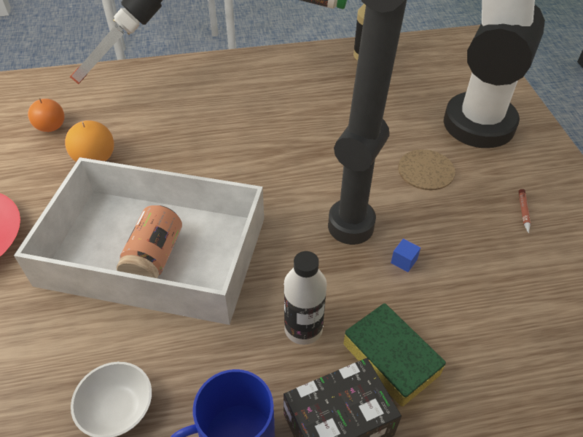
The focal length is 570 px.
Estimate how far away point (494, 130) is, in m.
1.016
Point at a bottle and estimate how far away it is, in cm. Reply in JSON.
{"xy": [304, 299], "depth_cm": 69.4}
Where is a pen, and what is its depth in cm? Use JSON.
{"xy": [525, 209], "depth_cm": 92.6}
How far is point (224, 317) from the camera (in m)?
0.783
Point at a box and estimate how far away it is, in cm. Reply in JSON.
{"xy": [342, 405], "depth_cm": 65.7}
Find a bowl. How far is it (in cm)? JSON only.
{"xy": [111, 400], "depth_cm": 72.1}
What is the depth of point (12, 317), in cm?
80.3
